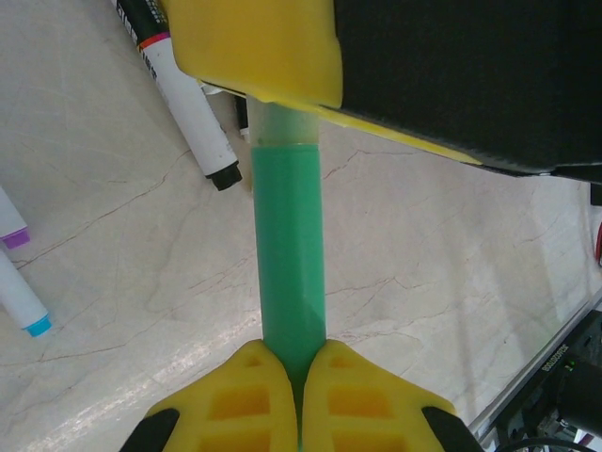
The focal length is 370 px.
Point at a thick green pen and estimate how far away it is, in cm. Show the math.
Location: (287, 183)
Opposite edges: (257, 260), (323, 256)
Size in the image = √((323 − 257)² + (260 − 256)²) = 66 px
Actual size ≈ 1.5 cm
Depth = focal length × actual size / size in the image = 370 × 1.5 / 66 = 8.4 cm
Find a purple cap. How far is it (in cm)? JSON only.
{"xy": [20, 237], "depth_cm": 13.2}
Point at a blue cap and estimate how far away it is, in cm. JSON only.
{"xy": [42, 325], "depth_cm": 13.9}
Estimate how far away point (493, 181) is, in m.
0.29
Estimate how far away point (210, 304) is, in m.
0.18
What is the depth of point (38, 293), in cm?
14.2
